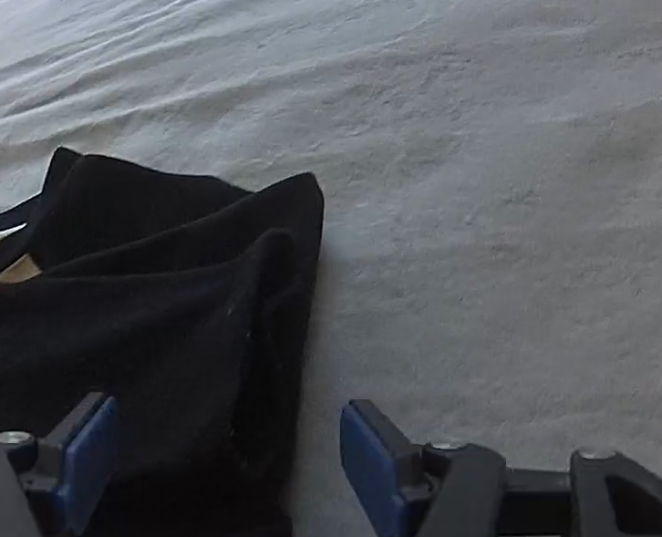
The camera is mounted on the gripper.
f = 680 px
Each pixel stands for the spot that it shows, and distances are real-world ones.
How long would a straight line from the spot at pixel column 523, row 426 to the spot at pixel column 107, row 171 be? No need to be exact. Answer in a sentence. -> From the spot at pixel column 523, row 426 to the spot at pixel column 107, row 171 it is 199 mm.
How long would a straight line from the spot at pixel column 172, row 188 to the spot at pixel column 498, row 273 be? No need to be exact. Answer in a sentence. -> From the spot at pixel column 172, row 188 to the spot at pixel column 498, row 273 it is 135 mm.
How long would a straight line from the spot at pixel column 398, row 80 to the spot at pixel column 322, row 52 be? No need to be exact. Answer in a sentence. -> From the spot at pixel column 398, row 80 to the spot at pixel column 322, row 52 it is 54 mm.
how far away is the spot at pixel column 172, row 188 from the camera in this shot
No need to be exact. Answer in a sentence. -> The range from the camera to the spot at pixel column 172, row 188 is 270 mm.
Need the farther of the spot at pixel column 322, row 52 and the spot at pixel column 498, row 273 from the camera. Answer in a sentence. -> Of the spot at pixel column 322, row 52 and the spot at pixel column 498, row 273, the one with the larger depth is the spot at pixel column 322, row 52.
